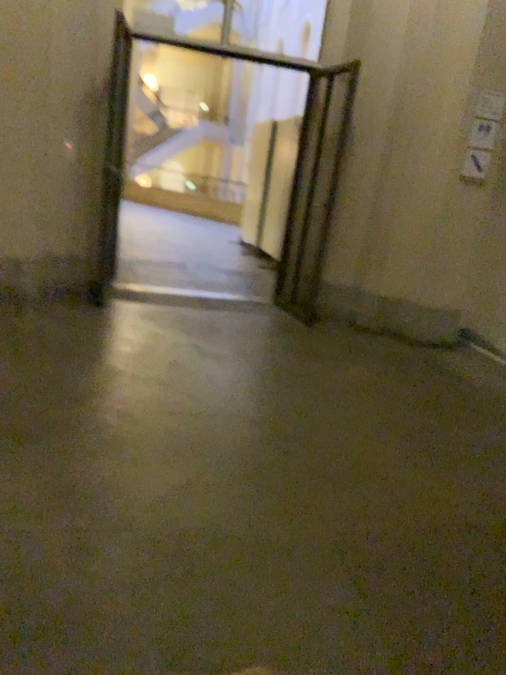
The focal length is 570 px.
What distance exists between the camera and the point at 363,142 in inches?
190

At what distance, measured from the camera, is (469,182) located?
4.46 metres

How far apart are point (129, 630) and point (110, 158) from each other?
12.1 ft

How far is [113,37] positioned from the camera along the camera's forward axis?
4.56m

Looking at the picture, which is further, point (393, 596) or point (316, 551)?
point (316, 551)

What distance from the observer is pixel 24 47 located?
384 centimetres

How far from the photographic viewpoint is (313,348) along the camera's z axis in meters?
4.26

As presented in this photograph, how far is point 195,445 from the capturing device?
2525 millimetres

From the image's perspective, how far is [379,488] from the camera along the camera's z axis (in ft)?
7.89

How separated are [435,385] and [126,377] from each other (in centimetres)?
206

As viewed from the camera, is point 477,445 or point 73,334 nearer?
point 477,445

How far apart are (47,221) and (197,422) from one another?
246 cm

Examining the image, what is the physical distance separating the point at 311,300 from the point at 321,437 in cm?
233

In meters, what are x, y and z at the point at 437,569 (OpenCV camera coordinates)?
(0.63, 0.82, 1.94)

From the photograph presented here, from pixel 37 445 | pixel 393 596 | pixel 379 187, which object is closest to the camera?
pixel 393 596

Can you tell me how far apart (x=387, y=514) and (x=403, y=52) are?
3833 millimetres

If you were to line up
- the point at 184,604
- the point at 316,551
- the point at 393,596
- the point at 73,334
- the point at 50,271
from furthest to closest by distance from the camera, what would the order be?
the point at 50,271 → the point at 73,334 → the point at 316,551 → the point at 393,596 → the point at 184,604

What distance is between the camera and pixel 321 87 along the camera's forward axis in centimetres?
473

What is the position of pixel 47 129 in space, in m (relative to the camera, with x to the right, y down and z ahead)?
(-1.52, -1.49, 4.20)

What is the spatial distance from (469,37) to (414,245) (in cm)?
158

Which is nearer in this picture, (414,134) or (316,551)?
(316,551)

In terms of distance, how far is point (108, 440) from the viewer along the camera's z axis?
2.44 m

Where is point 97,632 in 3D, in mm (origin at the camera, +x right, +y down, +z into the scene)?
(-404, 790, 1479)
